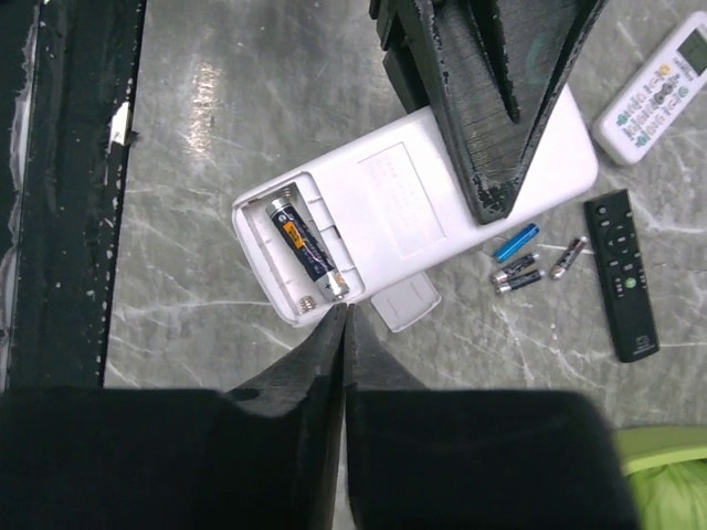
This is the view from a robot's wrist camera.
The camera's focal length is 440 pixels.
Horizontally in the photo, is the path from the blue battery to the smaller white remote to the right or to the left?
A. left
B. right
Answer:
B.
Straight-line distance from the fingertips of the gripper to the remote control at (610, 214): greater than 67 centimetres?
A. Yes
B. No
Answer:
B.
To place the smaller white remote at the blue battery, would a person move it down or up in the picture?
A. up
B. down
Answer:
B.
